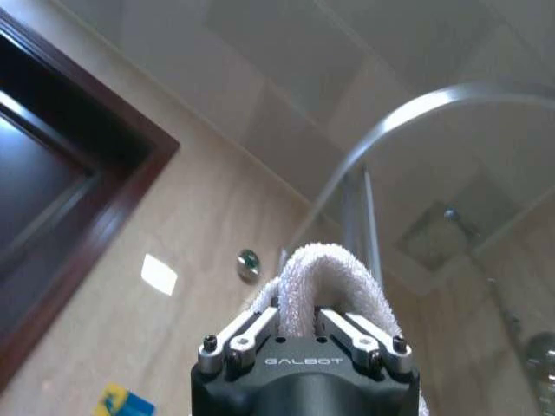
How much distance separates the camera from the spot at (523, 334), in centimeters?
104.6 cm
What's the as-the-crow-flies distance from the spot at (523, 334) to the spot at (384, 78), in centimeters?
87.8 cm
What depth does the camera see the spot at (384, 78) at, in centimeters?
108.6 cm
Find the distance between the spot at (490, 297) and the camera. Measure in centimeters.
119.4 cm
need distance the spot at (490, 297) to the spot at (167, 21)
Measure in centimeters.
159.7 cm
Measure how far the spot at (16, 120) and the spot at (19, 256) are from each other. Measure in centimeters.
42.9 cm
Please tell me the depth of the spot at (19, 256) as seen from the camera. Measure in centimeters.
77.5 cm
